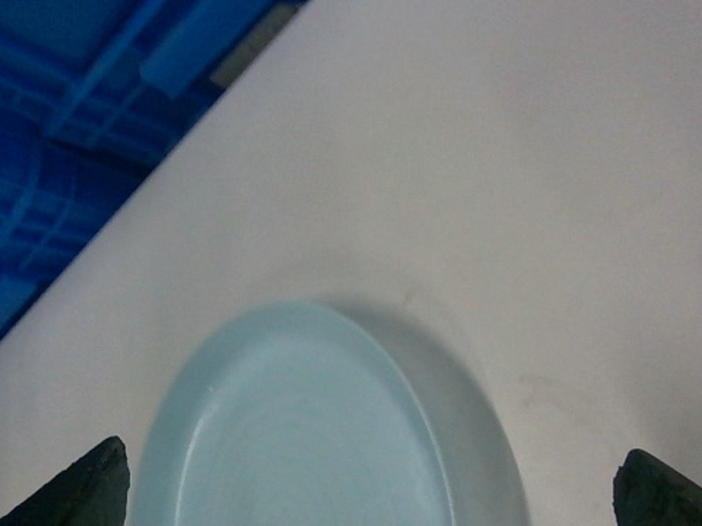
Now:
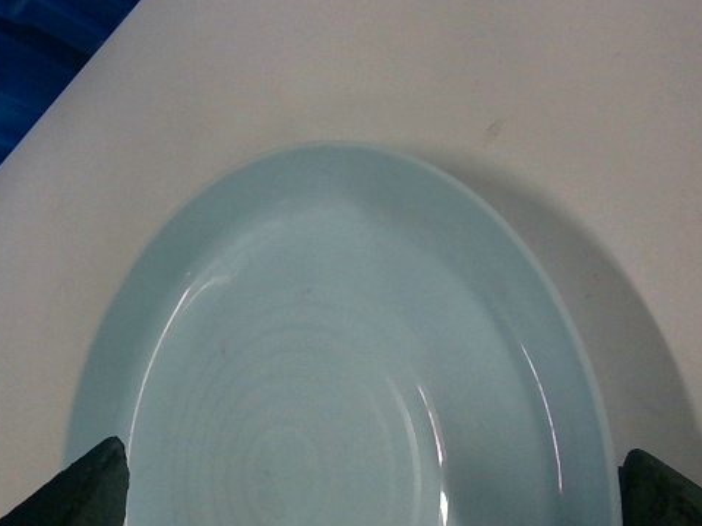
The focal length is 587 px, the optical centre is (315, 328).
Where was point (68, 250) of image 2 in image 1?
[130, 337]
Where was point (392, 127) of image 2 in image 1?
[348, 283]
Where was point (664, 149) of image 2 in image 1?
[503, 329]
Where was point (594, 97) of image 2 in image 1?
[468, 283]
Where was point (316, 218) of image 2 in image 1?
[298, 344]
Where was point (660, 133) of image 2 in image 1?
[502, 317]
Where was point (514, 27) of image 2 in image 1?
[424, 222]
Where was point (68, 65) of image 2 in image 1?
[130, 173]
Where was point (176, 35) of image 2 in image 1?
[209, 175]
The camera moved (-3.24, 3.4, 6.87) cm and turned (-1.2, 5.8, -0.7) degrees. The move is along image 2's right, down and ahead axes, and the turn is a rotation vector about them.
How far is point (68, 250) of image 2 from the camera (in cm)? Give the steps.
Match in image 1: (130, 337)
Lens distortion: small
With the camera's turn undone = (130, 337) rotated by (1.2, -5.8, 0.7) degrees = (62, 322)
Disparity in y = 322 - 250 = 72 px
Pixels from centre = 322 - 328 = -6 px
Depth = (focal length * move down - pixels from centre * move ahead) / disparity = (587 * 3.4 - (-6) * 6.87) / 72 = (1995.8 - (-41.22)) / 72 = 2037.02 / 72 = 28.3 cm
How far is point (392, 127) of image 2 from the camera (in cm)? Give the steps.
Match in image 1: (348, 283)
Lens distortion: small
With the camera's turn undone = (348, 283) rotated by (1.2, -5.8, 0.7) degrees = (289, 271)
Disparity in y = 271 - 127 = 144 px
Pixels from centre = 271 - 328 = -57 px
Depth = (focal length * move down - pixels from centre * move ahead) / disparity = (587 * 3.4 - (-57) * 6.87) / 144 = (1995.8 - (-391.59)) / 144 = 2387.39 / 144 = 16.6 cm
